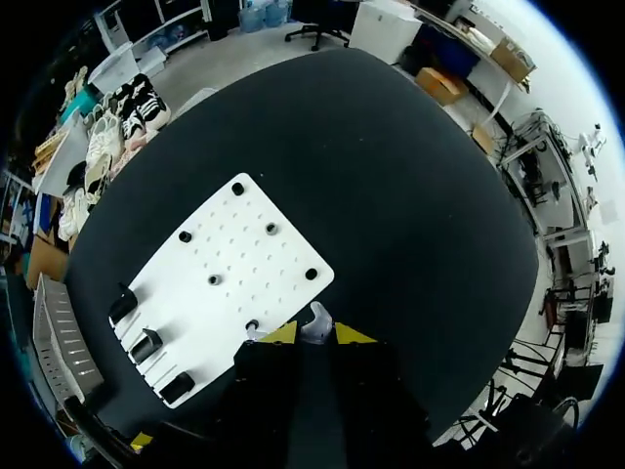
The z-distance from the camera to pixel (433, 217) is 24.1 cm.
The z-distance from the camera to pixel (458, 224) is 24.5 cm.
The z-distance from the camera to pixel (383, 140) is 25.2 cm.
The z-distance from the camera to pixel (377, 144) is 25.0 cm.
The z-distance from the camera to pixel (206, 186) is 22.0 cm.
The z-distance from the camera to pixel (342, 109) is 25.5 cm.
